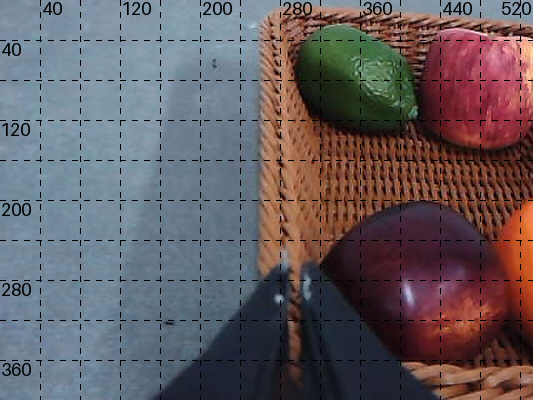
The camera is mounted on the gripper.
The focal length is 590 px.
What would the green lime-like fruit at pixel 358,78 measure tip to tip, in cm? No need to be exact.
8 cm
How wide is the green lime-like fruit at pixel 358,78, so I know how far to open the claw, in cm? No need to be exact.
6 cm
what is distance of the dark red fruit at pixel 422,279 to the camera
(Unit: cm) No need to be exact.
20 cm
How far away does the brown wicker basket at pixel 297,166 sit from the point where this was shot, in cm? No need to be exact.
26 cm
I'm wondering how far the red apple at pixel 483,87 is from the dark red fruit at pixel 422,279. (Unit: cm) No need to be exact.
16 cm
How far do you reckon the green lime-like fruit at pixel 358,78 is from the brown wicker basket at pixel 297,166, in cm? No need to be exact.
11 cm
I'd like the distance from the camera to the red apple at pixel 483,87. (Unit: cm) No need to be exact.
33 cm
